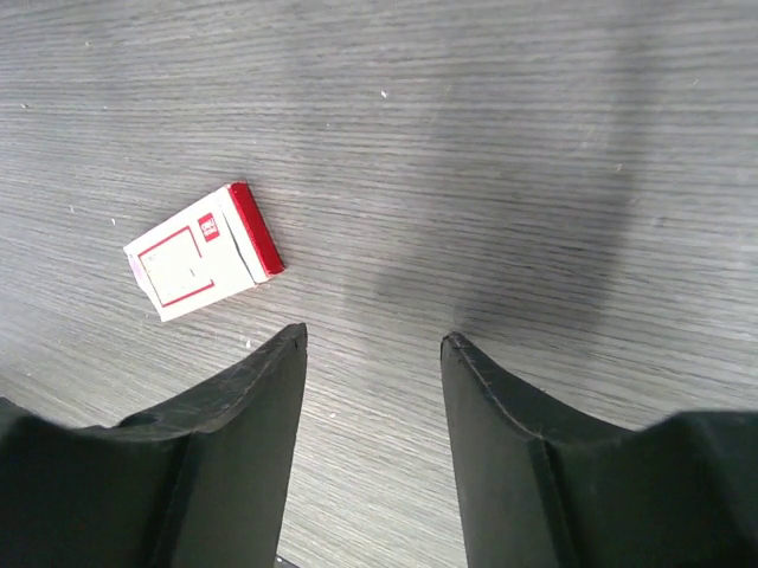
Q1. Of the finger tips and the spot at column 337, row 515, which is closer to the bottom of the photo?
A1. the spot at column 337, row 515

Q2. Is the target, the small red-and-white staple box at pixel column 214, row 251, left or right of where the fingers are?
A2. left

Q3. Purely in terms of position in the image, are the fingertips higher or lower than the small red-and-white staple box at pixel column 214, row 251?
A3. lower

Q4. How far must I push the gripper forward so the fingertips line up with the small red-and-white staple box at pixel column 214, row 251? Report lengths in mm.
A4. 44mm

